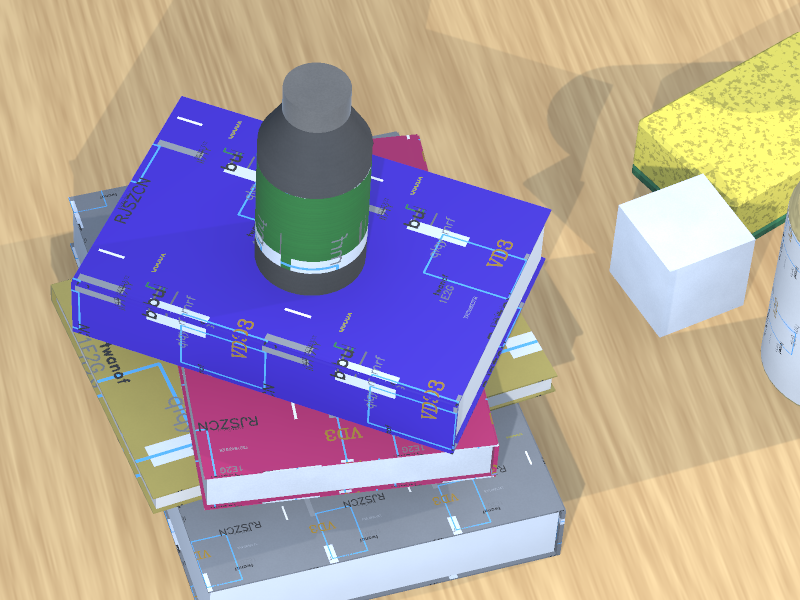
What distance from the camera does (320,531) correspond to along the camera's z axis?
1570 mm

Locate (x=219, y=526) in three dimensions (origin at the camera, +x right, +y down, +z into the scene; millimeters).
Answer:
(-81, 102, 1569)

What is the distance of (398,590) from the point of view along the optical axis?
1.591 meters

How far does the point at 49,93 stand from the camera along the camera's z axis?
5.873ft

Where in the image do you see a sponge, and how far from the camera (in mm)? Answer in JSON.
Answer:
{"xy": [733, 137], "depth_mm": 1739}

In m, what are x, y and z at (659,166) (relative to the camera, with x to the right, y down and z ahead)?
(0.130, -0.067, 1.747)

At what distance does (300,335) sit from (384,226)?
7.7 cm

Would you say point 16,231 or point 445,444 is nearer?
point 445,444

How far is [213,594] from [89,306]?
143 mm

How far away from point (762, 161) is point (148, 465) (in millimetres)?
361

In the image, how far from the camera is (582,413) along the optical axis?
1.667m

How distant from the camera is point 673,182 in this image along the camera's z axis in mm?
1743

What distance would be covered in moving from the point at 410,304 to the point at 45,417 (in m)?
0.198

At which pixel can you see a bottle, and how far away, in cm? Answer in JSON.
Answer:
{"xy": [313, 184], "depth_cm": 151.4}

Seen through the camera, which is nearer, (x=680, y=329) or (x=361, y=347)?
(x=361, y=347)

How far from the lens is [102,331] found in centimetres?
158.6

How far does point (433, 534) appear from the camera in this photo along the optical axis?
61.87 inches

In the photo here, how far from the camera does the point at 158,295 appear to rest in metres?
1.565
